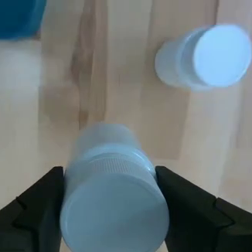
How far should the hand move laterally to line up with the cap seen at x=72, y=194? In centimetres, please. left by 1.5 cm
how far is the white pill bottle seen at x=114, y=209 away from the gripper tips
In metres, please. about 0.033 m
